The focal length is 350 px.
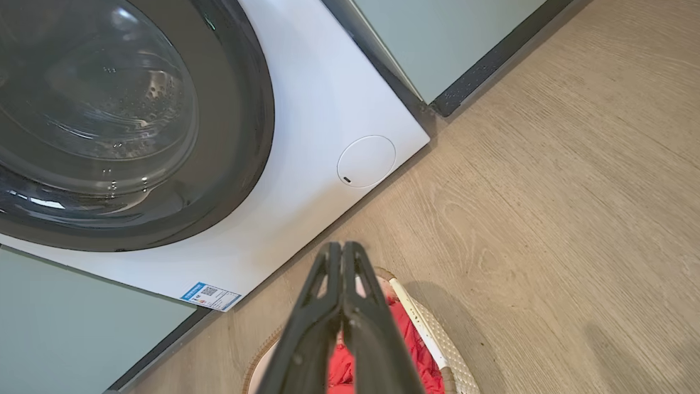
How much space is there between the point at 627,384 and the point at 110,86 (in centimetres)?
69.8

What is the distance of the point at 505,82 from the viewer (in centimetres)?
64.4

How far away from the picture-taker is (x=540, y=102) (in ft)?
1.902

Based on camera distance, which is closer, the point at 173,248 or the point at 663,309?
the point at 663,309

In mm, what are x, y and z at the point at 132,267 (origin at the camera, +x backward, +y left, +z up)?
(-625, 400, -129)

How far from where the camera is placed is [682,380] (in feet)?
1.117

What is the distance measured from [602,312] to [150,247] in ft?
2.128

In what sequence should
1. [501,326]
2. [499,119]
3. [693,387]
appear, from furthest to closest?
[499,119] > [501,326] > [693,387]

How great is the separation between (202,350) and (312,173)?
22.21 inches

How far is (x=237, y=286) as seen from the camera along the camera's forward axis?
0.751 metres

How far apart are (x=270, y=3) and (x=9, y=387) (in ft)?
3.441

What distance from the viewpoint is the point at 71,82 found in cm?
42.4

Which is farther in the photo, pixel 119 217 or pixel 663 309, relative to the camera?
pixel 119 217

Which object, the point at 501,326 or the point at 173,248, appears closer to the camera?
the point at 501,326

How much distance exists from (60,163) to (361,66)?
1.506ft

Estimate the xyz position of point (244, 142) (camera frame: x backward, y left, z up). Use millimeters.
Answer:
(-491, 150, 77)

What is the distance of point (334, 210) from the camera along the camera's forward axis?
687 mm

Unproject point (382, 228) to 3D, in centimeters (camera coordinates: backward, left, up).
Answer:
(-66.0, -5.9, -5.9)

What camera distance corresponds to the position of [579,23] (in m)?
0.600

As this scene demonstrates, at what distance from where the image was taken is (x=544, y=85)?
1.932ft

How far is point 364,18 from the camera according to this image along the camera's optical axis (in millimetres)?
483

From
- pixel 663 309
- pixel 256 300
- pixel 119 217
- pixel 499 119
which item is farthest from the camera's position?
pixel 256 300

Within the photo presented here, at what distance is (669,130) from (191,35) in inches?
23.62
